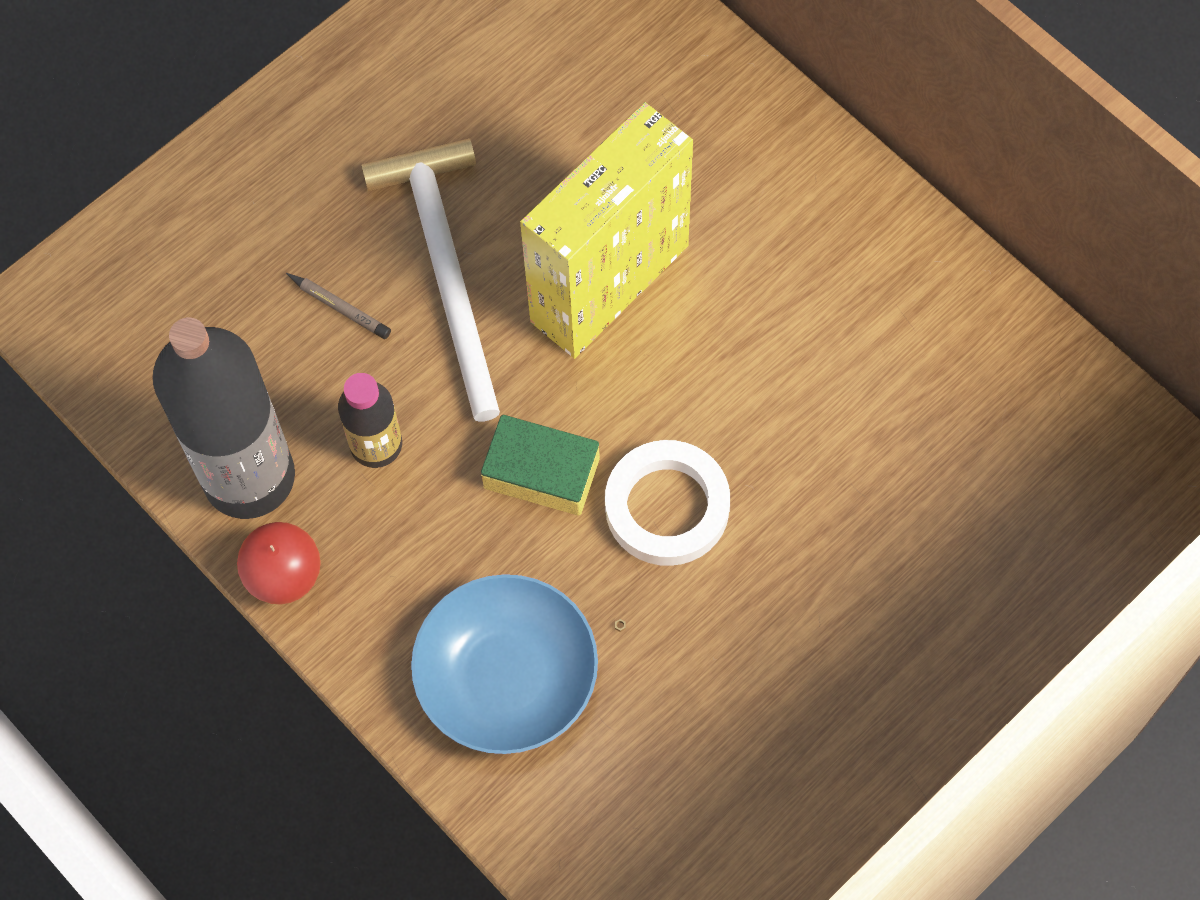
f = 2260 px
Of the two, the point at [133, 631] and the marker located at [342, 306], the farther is the point at [133, 631].
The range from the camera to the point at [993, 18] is 2.0 metres.
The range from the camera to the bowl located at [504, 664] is 2.0 metres.
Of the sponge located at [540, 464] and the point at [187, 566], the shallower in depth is the sponge located at [540, 464].
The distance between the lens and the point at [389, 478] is 2.1 metres.
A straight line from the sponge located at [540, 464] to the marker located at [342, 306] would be 0.3 metres long.
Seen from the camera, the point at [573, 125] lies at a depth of 2.3 metres.
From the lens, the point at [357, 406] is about 2.0 metres away.
